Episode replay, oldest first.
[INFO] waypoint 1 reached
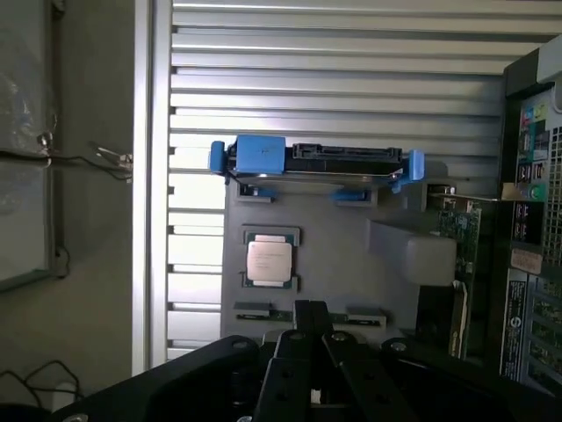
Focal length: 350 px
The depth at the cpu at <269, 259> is thirteen inches.
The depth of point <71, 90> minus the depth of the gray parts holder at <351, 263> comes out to thirty-two inches.
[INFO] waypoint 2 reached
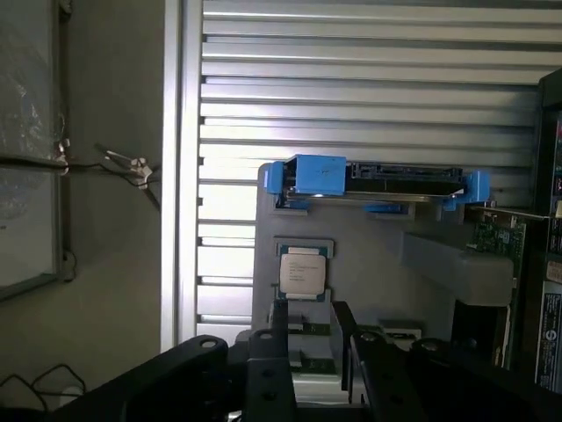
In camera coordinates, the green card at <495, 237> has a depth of eleven inches.
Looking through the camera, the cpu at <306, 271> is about thirteen inches away.
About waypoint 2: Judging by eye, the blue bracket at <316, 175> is seven inches from the camera.
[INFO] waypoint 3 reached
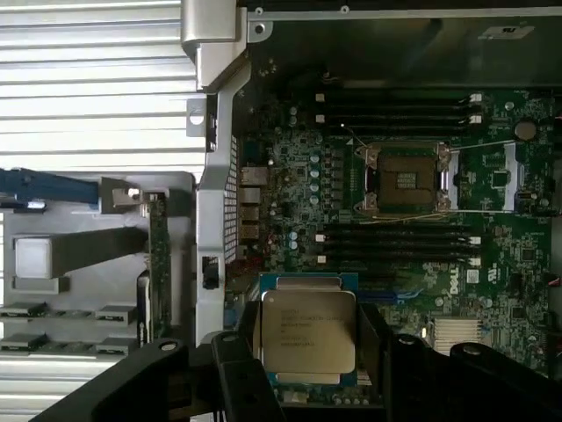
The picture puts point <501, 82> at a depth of thirteen inches.
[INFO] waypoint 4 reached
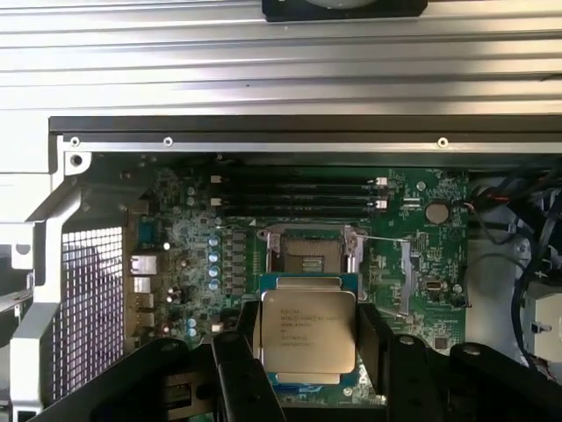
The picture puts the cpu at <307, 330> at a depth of five inches.
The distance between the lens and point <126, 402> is three inches.
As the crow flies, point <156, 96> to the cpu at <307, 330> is twelve inches.
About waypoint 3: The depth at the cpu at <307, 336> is five inches.
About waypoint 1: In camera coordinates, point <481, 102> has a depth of thirteen inches.
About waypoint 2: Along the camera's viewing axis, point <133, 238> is forty-six inches out.
